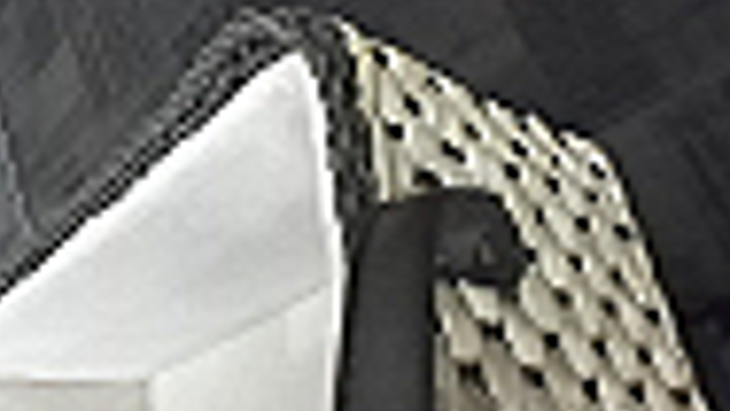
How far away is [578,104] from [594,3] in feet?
0.405

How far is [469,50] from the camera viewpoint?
987mm

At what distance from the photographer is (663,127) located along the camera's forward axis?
84.9 centimetres

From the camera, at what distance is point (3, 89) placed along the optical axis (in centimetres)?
192.8

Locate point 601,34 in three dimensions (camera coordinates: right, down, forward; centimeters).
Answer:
(28.4, -20.9, 88.3)

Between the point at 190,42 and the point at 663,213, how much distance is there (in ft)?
3.078

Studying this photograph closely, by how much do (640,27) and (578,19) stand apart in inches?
2.93

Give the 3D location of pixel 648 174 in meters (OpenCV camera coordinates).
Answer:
(0.330, -0.037, 0.863)

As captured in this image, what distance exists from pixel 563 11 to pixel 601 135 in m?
0.166

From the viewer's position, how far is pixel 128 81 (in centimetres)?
151.6

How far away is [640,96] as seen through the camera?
2.828 ft

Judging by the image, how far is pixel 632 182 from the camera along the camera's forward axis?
87.5cm

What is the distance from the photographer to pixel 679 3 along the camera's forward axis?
82.9 centimetres

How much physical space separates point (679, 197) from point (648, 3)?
22.9cm

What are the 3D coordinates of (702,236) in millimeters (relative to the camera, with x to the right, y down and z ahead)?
(376, 35, 832)

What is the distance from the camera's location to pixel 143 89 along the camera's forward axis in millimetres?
1476

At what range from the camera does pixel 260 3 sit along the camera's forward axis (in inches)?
48.66
